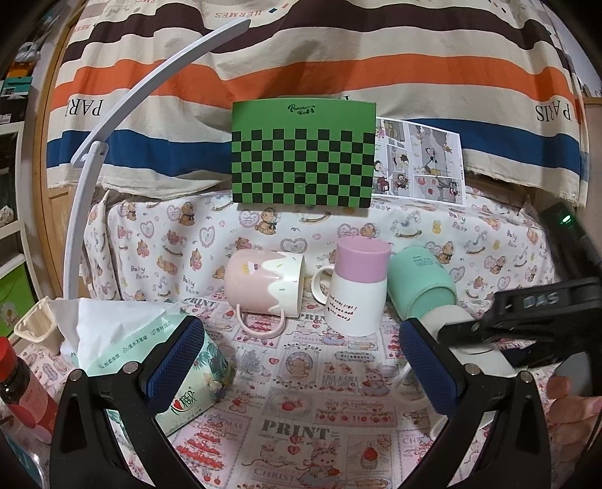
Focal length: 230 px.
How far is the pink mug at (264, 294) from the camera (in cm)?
27.5
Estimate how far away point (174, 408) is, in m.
0.123
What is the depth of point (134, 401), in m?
0.047
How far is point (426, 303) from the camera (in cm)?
23.3
